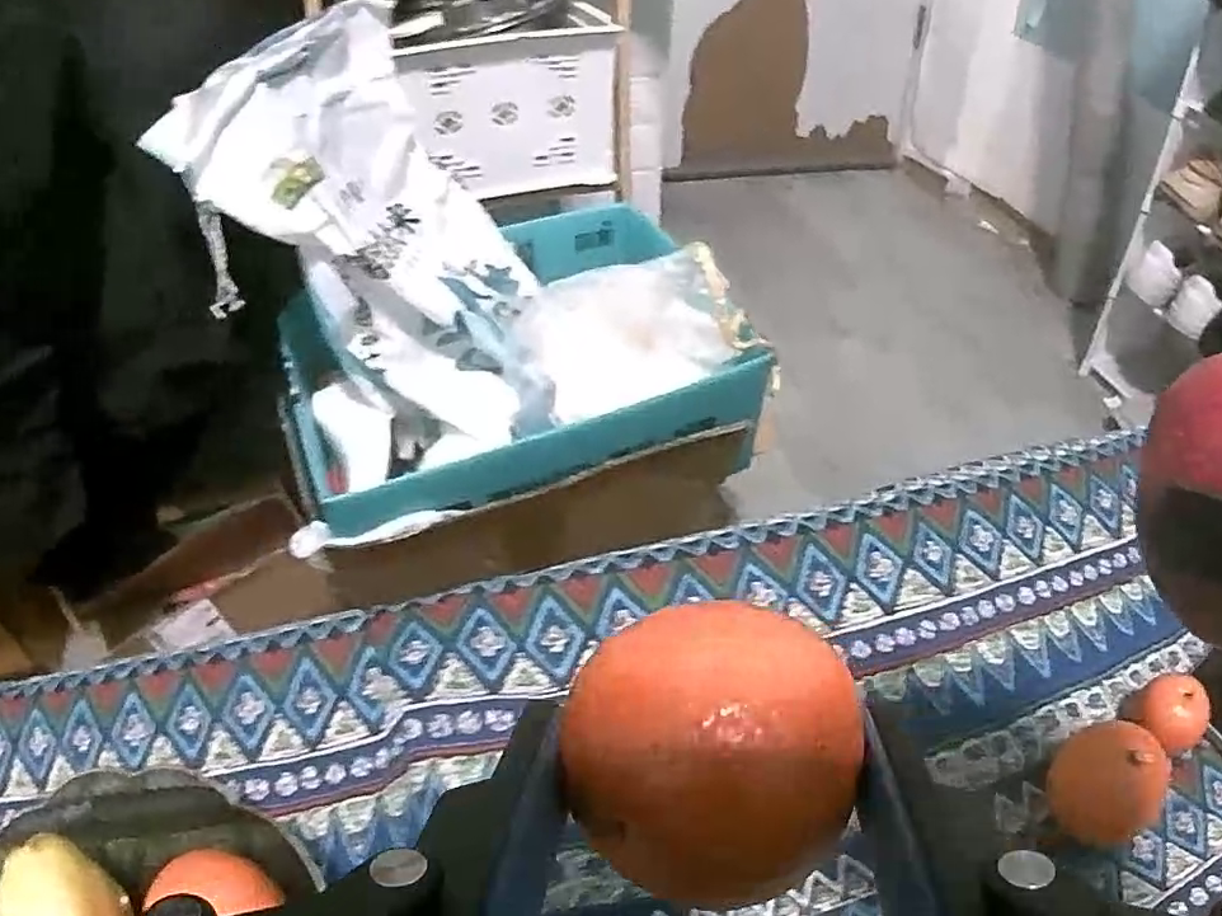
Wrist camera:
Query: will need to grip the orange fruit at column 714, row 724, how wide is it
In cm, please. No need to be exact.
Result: 4 cm
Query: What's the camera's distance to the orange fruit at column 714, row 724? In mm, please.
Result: 98 mm
